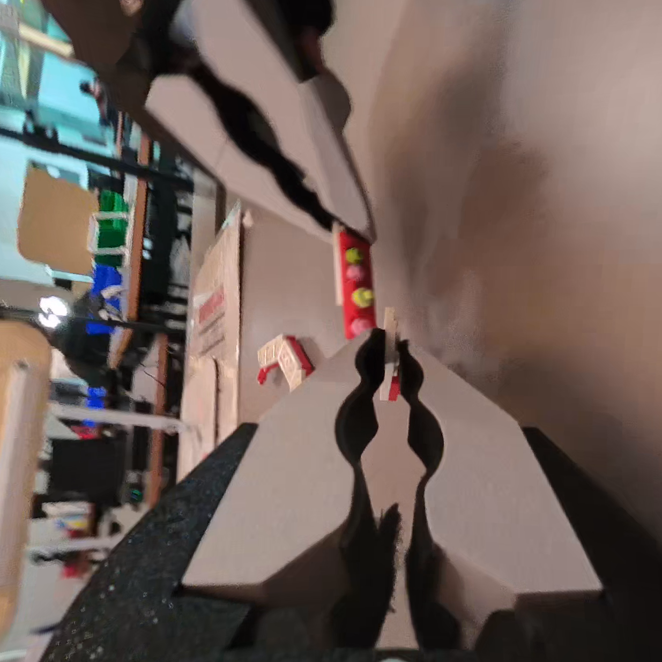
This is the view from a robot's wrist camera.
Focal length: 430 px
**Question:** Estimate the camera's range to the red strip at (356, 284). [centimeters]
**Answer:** I'd estimate 18.4 cm.

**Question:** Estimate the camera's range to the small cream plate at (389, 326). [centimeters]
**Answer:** I'd estimate 13.9 cm.

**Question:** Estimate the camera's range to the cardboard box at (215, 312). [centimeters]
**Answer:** I'd estimate 51.4 cm.

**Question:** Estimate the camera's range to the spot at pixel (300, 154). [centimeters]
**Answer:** I'd estimate 18.2 cm.

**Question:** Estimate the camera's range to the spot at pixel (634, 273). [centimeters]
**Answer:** I'd estimate 11.1 cm.

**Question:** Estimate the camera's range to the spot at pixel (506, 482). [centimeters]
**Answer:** I'd estimate 7.4 cm.

